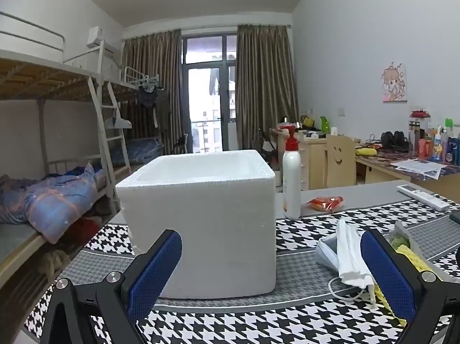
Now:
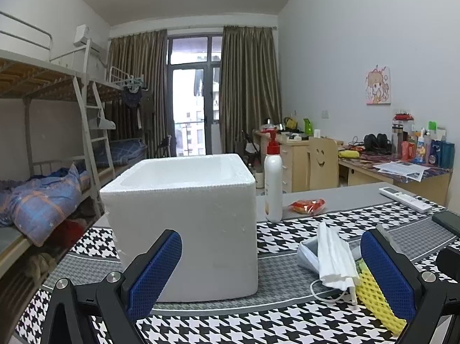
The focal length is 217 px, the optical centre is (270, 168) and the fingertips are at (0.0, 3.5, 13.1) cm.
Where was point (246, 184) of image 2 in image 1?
[266, 179]
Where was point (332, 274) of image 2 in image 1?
[351, 272]
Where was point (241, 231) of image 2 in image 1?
[260, 228]
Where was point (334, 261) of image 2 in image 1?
[353, 258]
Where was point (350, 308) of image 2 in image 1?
[368, 307]
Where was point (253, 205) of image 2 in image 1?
[273, 201]
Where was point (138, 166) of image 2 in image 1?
[154, 162]
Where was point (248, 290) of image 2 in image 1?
[266, 287]
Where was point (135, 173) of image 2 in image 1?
[151, 169]
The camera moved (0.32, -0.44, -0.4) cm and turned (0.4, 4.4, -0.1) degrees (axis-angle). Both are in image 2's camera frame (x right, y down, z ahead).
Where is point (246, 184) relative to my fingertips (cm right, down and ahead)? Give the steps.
Same point in image 1: (266, 179)
Lens distortion: small
Without the rotation = (266, 179) rotated by (-0.4, -4.4, 0.1) degrees = (249, 181)
Disparity in x = 249 − 246 = 3 px, too small to triangulate
Estimated depth ≈ 21.4 cm
Right of the camera = (x − centre x) × depth ÷ focal length = (246 − 270) × 21.4 ÷ 217 = -2.4 cm
Down from the camera = (y − centre y) × depth ÷ focal length = (184 − 168) × 21.4 ÷ 217 = 1.6 cm
Offset = (right, down, depth) − fingertips = (-2.4, 1.6, 21.4) − (0.0, 3.5, 13.1) = (-2.4, -1.9, 8.3) cm
Is that point where the fingertips would close? no
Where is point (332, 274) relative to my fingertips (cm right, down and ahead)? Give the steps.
Same point in image 1: (351, 272)
Lens distortion: too large to triangulate
Estimated depth ≈ 22.4 cm
Right of the camera ≈ 7.2 cm
Down from the camera ≈ 12.5 cm
Offset = (right, down, depth) − fingertips = (7.2, 12.5, 22.4) − (0.0, 3.5, 13.1) = (7.2, 9.0, 9.3) cm
Is that point where the fingertips would close? no
